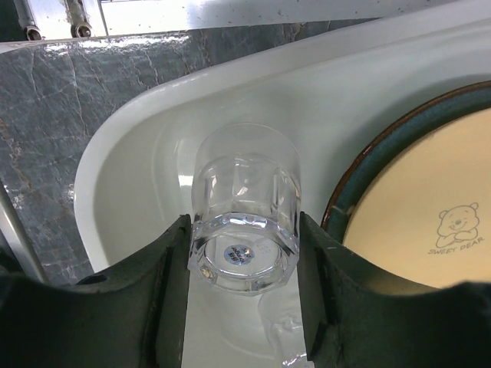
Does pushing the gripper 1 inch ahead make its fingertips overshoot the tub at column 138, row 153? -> nope
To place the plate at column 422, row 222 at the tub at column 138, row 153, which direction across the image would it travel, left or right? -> left
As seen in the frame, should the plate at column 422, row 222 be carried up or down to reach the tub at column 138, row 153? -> up
